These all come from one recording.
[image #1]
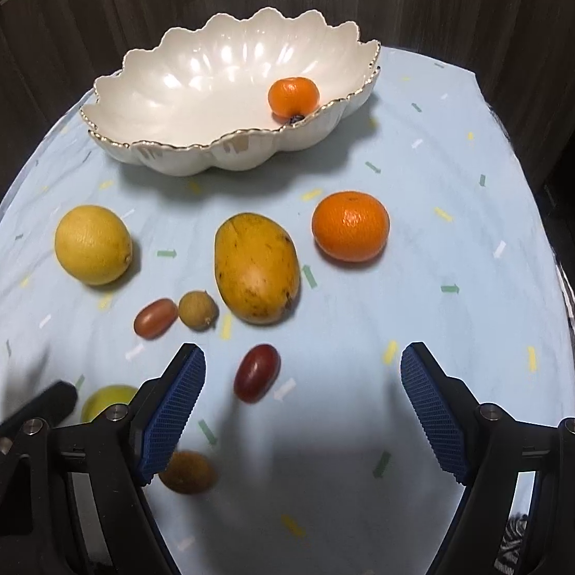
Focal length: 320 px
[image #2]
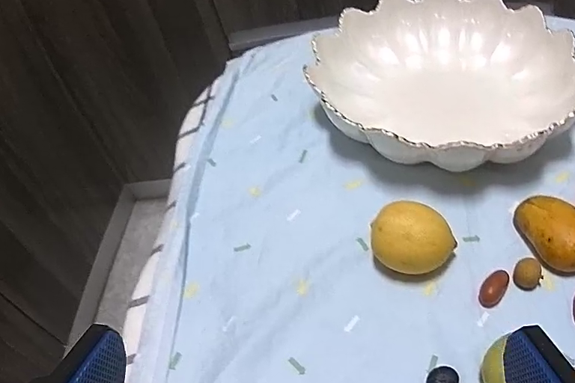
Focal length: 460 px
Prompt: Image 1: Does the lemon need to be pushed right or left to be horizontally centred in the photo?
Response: right

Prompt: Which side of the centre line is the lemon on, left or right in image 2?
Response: right

